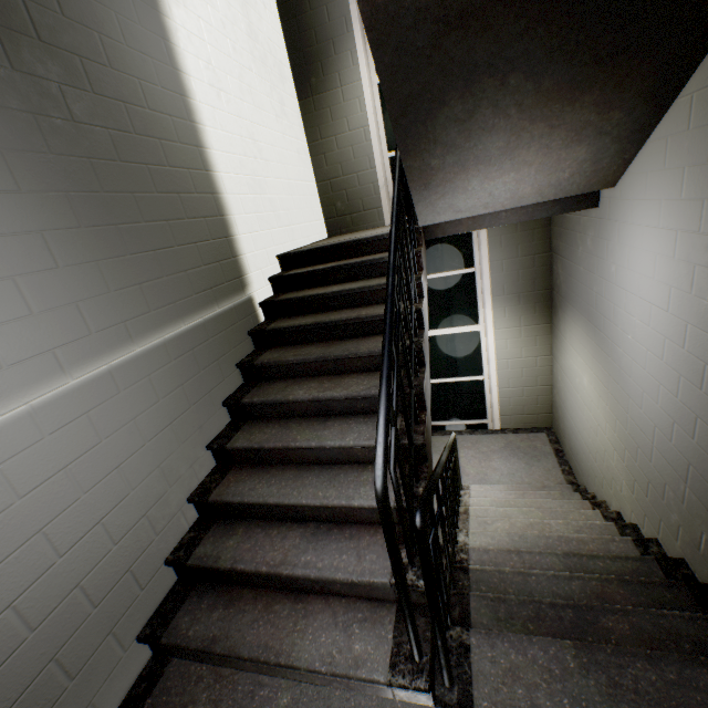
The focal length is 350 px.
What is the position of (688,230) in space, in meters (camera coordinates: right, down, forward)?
(1.83, -0.68, 1.94)

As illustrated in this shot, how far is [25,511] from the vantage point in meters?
1.45

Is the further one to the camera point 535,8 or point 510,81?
point 510,81

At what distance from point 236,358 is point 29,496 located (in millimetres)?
1569

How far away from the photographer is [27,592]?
4.68 ft

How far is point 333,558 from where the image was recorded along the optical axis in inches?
72.4

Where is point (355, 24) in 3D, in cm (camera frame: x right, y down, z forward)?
(2, -392, 422)

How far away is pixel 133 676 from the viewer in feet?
5.94

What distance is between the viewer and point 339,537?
1.95 m

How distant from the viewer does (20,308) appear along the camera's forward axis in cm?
150

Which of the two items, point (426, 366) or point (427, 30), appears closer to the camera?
point (427, 30)

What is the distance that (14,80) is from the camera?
156 centimetres

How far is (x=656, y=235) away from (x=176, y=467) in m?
3.36

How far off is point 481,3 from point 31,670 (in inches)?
126

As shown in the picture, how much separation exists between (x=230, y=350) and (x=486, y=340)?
13.2 ft

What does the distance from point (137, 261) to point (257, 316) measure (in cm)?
125

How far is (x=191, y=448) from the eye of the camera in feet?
7.67

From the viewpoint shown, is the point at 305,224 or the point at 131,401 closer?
the point at 131,401

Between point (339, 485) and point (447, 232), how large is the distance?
256 centimetres

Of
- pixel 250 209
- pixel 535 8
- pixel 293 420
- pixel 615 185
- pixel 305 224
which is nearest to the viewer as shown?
pixel 535 8

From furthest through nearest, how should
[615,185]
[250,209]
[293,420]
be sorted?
[250,209], [615,185], [293,420]

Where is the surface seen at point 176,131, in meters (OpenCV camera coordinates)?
(-1.25, -1.57, 2.49)

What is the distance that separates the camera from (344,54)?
4379 mm
